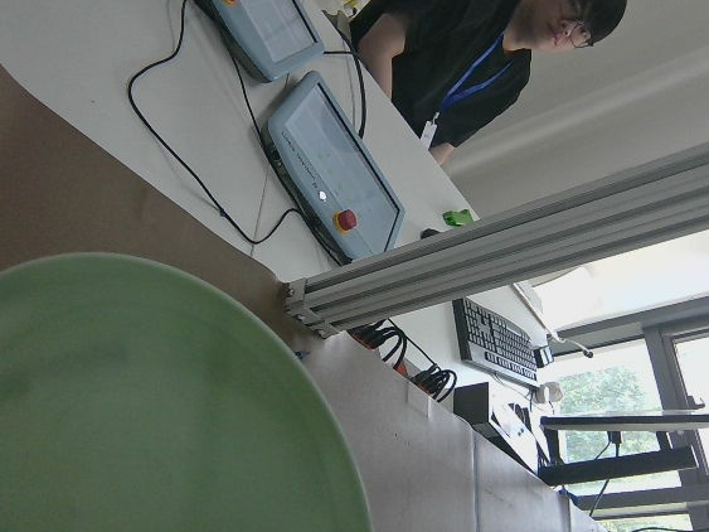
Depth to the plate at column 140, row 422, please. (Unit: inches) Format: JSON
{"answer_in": 8.1}
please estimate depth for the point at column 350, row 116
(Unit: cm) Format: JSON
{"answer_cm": 103.8}
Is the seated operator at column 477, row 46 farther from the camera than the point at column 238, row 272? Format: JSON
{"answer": true}
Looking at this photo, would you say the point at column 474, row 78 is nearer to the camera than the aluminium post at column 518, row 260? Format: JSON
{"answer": false}
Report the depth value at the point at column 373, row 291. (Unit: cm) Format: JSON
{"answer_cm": 53.5}
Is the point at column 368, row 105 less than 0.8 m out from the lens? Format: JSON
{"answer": false}
